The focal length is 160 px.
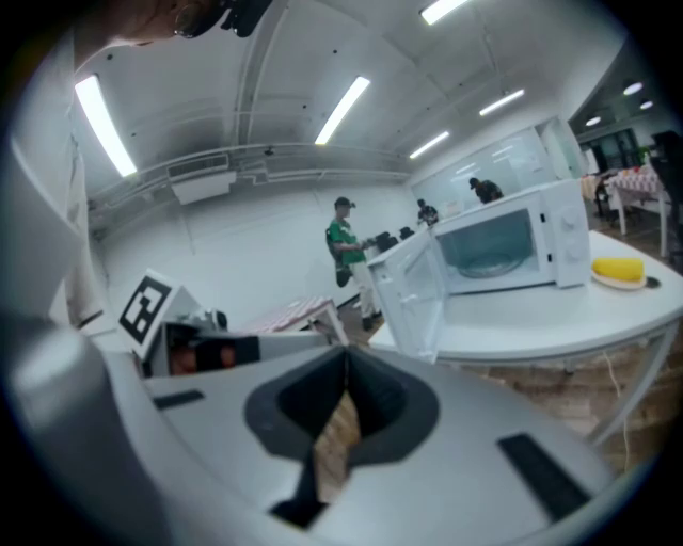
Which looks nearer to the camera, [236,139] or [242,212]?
[236,139]

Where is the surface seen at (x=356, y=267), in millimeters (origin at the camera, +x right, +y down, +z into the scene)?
(146, -17, 2042)

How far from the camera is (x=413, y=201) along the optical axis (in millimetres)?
5348

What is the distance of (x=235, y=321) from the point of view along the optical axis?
233.4 cm

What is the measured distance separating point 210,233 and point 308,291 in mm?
2123

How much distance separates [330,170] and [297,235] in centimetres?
149.1

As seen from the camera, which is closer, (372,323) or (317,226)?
(372,323)

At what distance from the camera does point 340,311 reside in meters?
3.07

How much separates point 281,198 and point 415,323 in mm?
3519

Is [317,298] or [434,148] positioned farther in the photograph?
[434,148]

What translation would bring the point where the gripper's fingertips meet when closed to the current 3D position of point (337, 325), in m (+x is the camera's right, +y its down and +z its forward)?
(-0.059, 0.438, 1.221)

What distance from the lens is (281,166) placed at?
9.400 ft

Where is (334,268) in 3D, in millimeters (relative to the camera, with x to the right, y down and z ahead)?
(-233, -5, 3407)

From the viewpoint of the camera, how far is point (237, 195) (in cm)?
262.4

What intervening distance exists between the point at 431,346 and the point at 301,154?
12.939 ft

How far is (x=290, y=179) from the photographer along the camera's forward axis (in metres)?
2.80

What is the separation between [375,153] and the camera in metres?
4.19

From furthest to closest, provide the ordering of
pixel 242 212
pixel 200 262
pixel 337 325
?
pixel 242 212
pixel 200 262
pixel 337 325

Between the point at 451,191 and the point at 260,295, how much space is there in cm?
588.1

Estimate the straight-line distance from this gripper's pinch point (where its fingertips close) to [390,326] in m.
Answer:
0.16

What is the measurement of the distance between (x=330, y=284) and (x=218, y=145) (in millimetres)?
3310

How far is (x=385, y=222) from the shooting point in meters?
4.40

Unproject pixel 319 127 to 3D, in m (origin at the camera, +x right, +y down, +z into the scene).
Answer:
(-0.524, -2.853, 2.616)

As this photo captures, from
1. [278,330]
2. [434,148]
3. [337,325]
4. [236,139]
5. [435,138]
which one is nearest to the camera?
[278,330]

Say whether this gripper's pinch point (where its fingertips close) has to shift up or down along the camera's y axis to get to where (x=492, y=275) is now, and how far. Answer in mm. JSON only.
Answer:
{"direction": "up", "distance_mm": 31}

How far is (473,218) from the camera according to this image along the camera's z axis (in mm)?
364

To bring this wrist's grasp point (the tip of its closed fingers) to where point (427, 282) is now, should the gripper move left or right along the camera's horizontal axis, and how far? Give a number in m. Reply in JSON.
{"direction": "right", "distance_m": 0.220}
